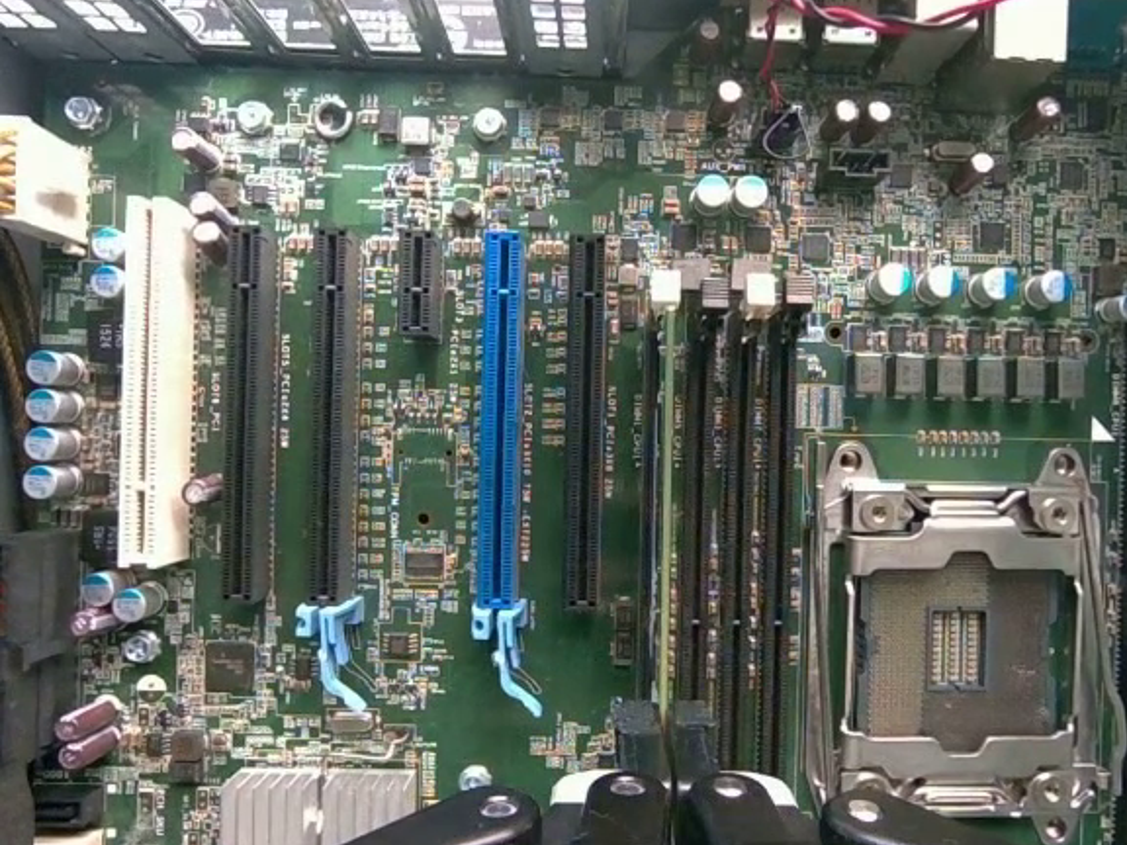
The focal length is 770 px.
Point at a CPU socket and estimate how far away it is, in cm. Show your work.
Position in the image: (959, 634)
Opposite edges: (807, 644), (1106, 644)
Size in the image = 1106 - 807 = 299 px
Actual size ~ 7.8 cm
Distance = focal length * actual size / size in the image = 770 * 7.8 / 299 = 20.1 cm
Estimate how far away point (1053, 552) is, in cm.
19.2
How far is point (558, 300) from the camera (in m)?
0.195
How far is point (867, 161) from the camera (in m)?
0.190
